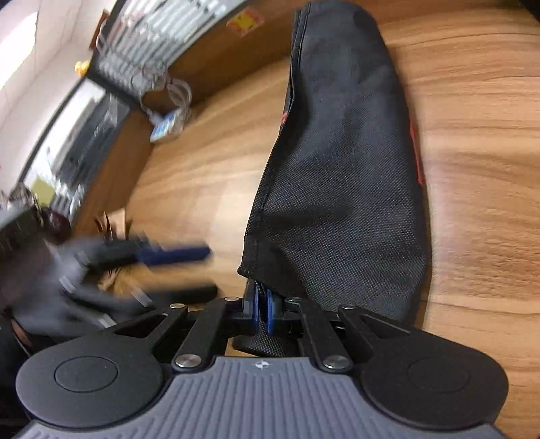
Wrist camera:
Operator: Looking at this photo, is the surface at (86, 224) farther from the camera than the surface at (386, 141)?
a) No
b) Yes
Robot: b)
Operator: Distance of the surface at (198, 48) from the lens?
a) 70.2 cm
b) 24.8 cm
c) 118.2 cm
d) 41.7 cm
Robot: d)
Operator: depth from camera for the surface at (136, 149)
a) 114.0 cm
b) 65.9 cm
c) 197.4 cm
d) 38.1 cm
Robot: b)
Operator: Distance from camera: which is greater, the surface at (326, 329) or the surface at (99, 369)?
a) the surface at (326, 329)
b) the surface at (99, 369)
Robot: a)
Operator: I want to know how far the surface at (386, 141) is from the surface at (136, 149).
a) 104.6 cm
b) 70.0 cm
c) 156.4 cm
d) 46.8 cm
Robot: b)
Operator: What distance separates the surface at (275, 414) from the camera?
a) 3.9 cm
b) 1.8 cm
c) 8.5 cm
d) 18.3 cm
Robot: a)
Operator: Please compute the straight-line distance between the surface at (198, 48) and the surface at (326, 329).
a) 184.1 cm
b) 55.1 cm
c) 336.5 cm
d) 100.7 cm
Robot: b)
